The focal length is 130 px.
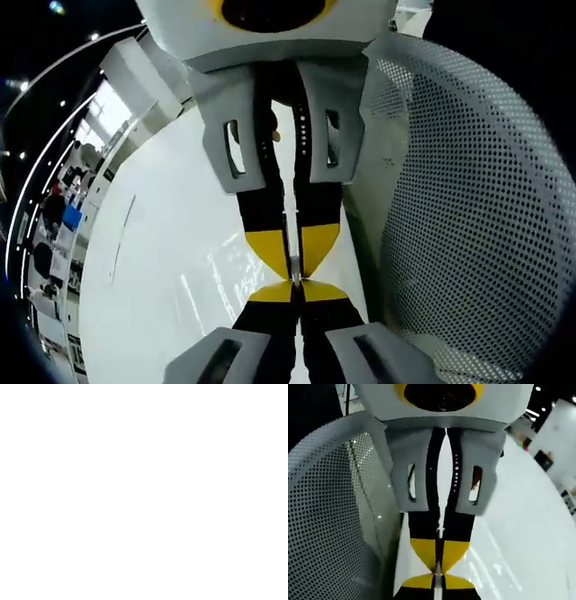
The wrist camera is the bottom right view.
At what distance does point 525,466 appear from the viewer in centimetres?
72.7

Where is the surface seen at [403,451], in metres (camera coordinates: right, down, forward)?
(-0.019, -0.028, 0.086)

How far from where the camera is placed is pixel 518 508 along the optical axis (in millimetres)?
341

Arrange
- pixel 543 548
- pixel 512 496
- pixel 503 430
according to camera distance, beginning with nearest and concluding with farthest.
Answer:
pixel 503 430 < pixel 543 548 < pixel 512 496

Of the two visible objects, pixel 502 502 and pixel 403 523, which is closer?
pixel 403 523

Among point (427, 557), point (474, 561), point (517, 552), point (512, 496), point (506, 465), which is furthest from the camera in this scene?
point (506, 465)

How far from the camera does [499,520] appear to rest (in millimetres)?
277

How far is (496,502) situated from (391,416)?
0.334m

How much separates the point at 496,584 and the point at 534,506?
382 millimetres

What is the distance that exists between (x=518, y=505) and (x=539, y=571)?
21.8cm

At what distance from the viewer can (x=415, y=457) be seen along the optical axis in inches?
3.43

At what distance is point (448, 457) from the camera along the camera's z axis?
40.2cm

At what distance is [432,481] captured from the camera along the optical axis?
0.098 m

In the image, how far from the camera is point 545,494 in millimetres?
551

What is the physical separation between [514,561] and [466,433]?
0.900 feet

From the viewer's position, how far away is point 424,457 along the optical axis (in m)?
0.086

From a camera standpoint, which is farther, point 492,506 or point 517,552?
point 492,506

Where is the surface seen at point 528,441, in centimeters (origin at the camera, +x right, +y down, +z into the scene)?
(194.2, -111.2, 202.0)

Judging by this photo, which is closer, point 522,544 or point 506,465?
point 522,544

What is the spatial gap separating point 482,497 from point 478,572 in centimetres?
16.5

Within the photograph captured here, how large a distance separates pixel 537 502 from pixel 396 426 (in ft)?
1.959

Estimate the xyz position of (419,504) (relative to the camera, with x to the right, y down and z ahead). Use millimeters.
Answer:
(-10, 9, 98)

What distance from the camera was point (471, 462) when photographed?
0.263 feet
